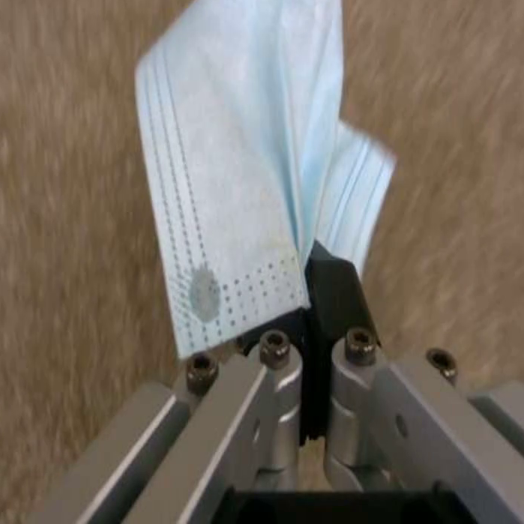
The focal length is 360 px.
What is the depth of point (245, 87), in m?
0.13
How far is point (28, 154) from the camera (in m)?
0.14
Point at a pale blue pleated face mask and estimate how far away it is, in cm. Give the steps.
Pixel: (259, 174)
Edge pixels: (148, 179), (372, 141)
Span in the image = √((372 − 148)² + (179 − 141)²) = 227 px
Physical span ≈ 8.7 cm
Depth = focal length × physical span ÷ span in the image = 360 × 8.7 ÷ 227 = 13.8 cm
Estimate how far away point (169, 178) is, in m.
0.13
